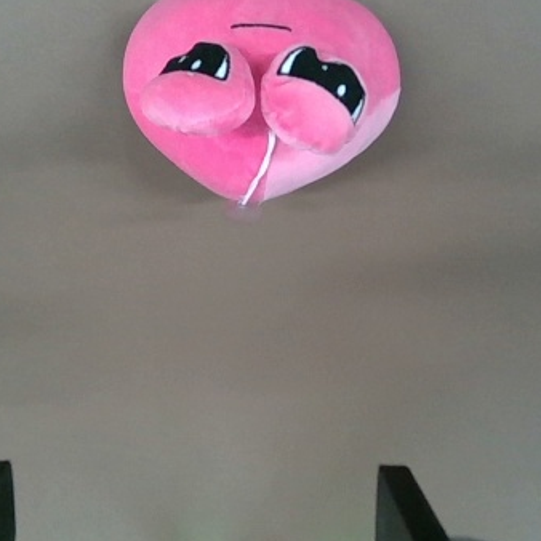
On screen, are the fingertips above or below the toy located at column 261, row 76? below
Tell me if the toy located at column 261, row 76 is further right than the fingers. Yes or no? yes
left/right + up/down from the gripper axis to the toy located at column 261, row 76 0.9 inches to the right and 5.4 inches up
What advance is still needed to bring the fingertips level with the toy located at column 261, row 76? ~7.5 inches
